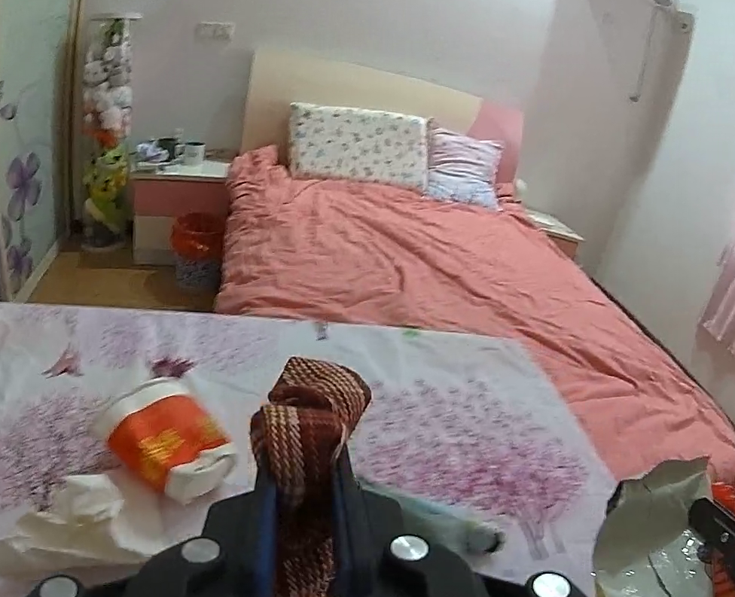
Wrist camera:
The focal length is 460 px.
which one closer to camera, the spot at (617, 130) or the spot at (174, 449)?
Answer:
the spot at (174, 449)
The spot at (399, 309) or the spot at (565, 69): which one is nearer the camera?
Answer:
the spot at (399, 309)
Tell me how far it is between the spot at (399, 309) and the spot at (174, 449). Use m.
Answer:
0.9m
Seen from the camera, which is farther off, the spot at (391, 166) or the spot at (582, 372)?
Answer:
the spot at (391, 166)
need distance the spot at (617, 130) to the spot at (565, 69)
Use m.
Answer:
0.6m
